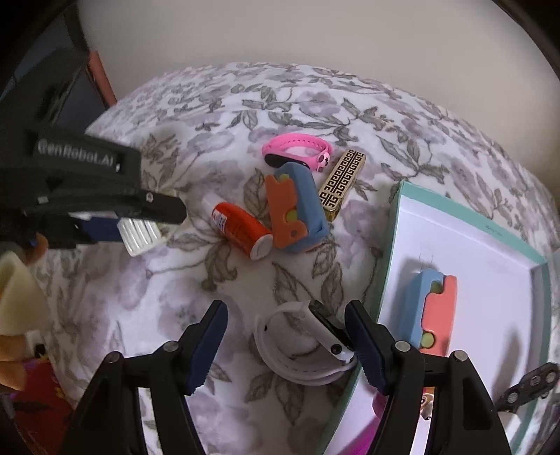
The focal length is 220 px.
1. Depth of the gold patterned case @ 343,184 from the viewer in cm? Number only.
17
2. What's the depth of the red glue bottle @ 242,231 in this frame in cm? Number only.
15
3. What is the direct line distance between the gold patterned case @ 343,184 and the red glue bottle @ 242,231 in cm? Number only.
9
